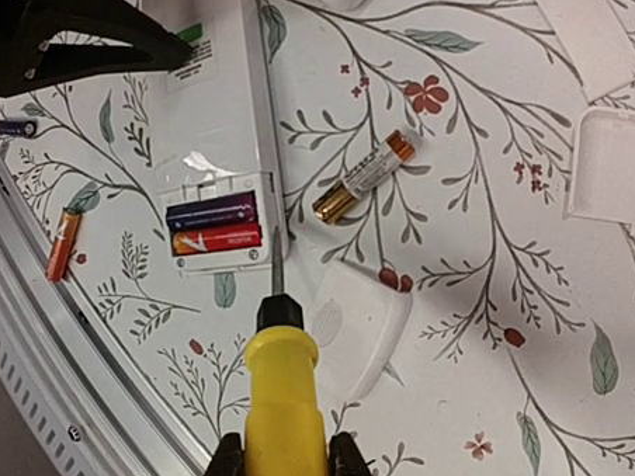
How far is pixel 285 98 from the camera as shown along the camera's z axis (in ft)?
0.619

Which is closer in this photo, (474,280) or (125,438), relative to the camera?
(474,280)

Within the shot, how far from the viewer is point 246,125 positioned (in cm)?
17.8

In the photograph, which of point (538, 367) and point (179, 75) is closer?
point (538, 367)

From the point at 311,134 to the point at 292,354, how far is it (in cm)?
10.0

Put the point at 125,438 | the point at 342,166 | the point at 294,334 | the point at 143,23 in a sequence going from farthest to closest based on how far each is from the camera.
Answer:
the point at 125,438
the point at 342,166
the point at 143,23
the point at 294,334

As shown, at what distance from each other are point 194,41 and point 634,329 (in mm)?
203

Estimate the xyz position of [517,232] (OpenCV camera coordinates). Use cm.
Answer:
(6.9, -0.1, 15.7)

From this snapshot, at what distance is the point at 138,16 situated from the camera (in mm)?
150

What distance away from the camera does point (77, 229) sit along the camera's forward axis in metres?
0.241

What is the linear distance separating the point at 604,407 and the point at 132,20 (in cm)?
21.9

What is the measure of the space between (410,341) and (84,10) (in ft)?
0.531

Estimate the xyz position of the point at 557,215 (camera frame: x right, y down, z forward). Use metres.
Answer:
(0.083, -0.007, 0.152)

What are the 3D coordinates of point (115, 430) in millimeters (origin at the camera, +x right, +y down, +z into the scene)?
(-111, 110, 239)

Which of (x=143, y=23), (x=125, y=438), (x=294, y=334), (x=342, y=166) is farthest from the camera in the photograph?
(x=125, y=438)

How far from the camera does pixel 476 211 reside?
0.163m

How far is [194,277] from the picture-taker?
0.211 metres

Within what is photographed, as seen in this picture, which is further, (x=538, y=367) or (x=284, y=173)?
(x=284, y=173)

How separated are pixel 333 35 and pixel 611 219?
12.5 cm

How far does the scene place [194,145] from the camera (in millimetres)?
187

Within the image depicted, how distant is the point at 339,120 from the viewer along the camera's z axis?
0.180 metres

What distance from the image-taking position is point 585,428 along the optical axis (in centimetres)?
14.9

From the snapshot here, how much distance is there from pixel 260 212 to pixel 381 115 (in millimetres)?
58
